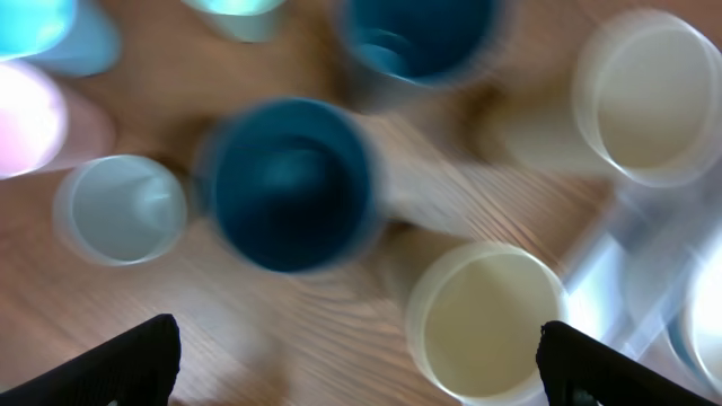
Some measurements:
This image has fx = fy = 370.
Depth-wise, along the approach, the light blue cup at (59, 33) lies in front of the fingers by 19.5cm.
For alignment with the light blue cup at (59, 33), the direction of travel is left.
